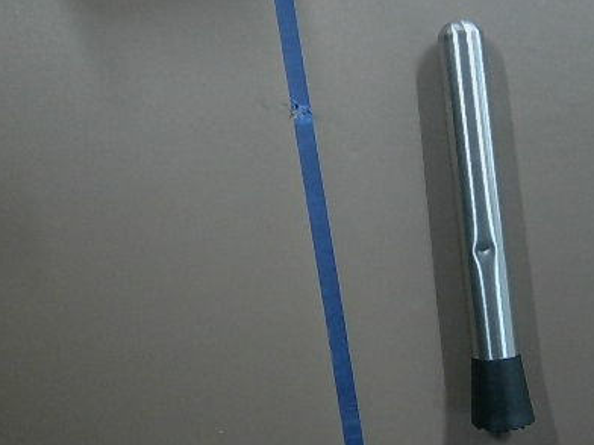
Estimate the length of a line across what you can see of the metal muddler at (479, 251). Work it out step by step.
Physical size ≈ 20.5 cm
Opposite edges: (448, 25), (504, 430)
Size in pixels = √((504 - 448)² + (430 - 25)²) = 409 px
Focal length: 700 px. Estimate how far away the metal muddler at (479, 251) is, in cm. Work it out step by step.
Distance from the camera = focal length · physical size / size in pixels = 700 · 20.5 / 409 = 35.1 cm
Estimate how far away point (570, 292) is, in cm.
37.8
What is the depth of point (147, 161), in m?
0.362
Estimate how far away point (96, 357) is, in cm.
36.1
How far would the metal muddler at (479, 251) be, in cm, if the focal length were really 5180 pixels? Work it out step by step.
Distance from the camera = focal length · physical size / size in pixels = 5180 · 20.5 / 409 = 259.6 cm
